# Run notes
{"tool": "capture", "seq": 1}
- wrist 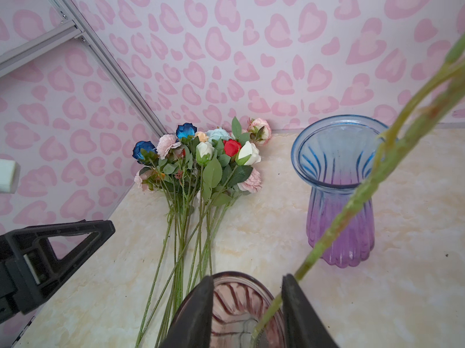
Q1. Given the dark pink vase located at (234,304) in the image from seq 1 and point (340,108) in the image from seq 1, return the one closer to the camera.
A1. the dark pink vase located at (234,304) in the image from seq 1

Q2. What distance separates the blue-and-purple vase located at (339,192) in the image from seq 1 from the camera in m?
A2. roughly 0.171m

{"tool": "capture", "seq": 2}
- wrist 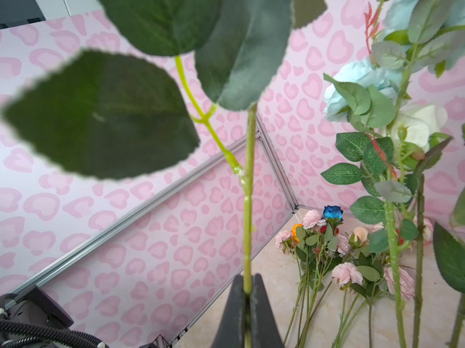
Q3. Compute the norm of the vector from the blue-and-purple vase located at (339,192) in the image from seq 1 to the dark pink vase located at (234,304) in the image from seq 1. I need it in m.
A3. roughly 0.134m

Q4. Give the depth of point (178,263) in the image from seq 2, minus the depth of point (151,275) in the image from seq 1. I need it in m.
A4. 0.276m

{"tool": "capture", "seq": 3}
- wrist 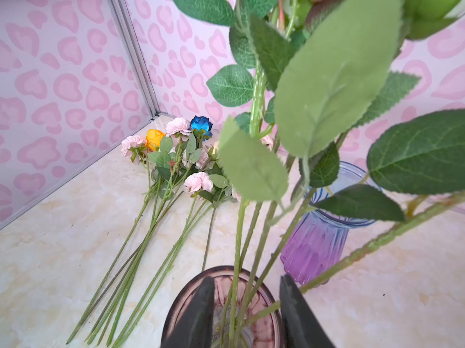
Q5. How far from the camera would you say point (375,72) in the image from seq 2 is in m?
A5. roughly 0.162m

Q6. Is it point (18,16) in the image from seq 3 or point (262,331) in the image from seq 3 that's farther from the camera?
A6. point (18,16) in the image from seq 3

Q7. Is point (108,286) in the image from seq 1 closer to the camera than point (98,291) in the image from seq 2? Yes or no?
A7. yes

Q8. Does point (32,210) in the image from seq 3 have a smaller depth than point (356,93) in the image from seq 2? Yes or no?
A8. no

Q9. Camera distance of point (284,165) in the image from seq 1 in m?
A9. roughly 0.497m

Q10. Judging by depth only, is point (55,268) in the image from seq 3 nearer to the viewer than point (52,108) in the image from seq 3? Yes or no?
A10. yes

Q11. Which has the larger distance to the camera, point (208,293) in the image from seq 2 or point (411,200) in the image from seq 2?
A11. point (208,293) in the image from seq 2

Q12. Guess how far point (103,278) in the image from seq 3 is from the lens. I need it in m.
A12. roughly 0.399m

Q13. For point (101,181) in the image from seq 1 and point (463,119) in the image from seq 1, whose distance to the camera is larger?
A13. point (101,181) in the image from seq 1

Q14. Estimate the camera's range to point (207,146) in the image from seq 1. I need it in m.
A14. roughly 0.511m

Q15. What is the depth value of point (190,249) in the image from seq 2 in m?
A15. roughly 0.749m

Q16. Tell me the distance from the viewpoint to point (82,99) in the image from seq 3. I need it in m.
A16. roughly 0.627m

